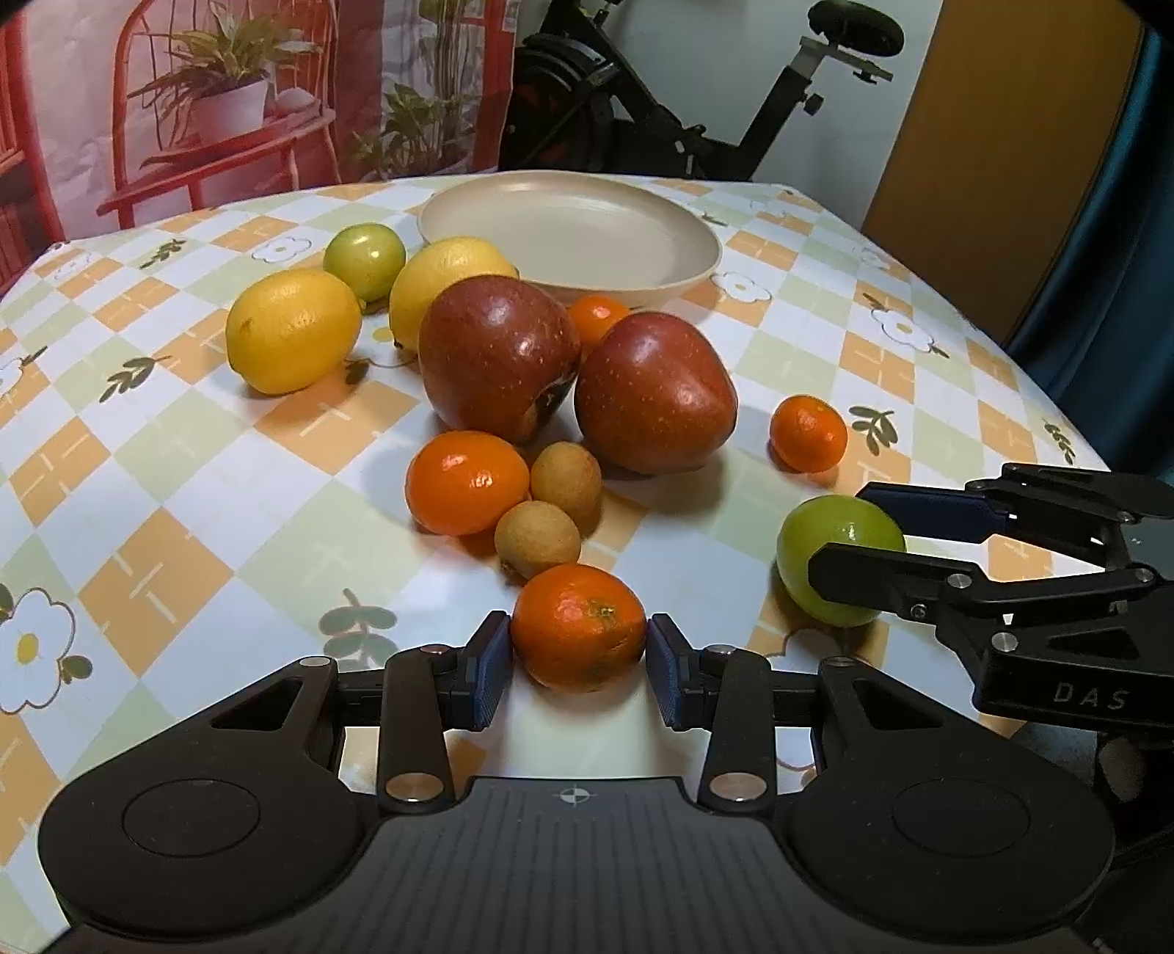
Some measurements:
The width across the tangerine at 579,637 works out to 0.04 m.
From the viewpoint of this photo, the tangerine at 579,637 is 0.14 m away.
